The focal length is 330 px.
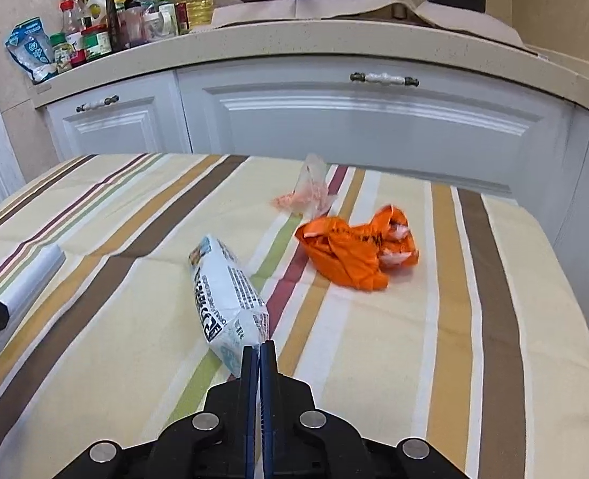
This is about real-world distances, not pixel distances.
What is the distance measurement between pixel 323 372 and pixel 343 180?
0.232 m

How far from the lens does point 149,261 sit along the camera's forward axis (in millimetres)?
245

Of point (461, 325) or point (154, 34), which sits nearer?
point (461, 325)

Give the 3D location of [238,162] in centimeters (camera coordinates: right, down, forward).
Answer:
(-6.8, -9.8, 40.2)

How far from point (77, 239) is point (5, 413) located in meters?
0.197

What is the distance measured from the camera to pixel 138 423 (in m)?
0.138

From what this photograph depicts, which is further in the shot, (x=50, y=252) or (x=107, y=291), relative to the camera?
(x=107, y=291)

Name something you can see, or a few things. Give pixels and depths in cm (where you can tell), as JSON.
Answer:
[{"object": "orange bag", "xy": [357, 252], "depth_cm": 20.4}, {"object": "small clear wrapper", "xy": [309, 188]}]

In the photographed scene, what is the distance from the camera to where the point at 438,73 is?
0.486m

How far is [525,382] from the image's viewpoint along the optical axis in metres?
0.146

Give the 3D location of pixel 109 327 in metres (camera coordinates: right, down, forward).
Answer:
(-0.124, 0.057, 0.191)

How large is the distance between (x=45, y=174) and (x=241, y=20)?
50.8cm

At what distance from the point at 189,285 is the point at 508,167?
2.103 feet

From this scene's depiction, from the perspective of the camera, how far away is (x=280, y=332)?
0.188 m

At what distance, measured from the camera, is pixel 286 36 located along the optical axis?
482 millimetres

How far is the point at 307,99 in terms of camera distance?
565 mm

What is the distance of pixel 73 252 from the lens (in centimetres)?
26.5

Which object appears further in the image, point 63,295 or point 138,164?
point 138,164
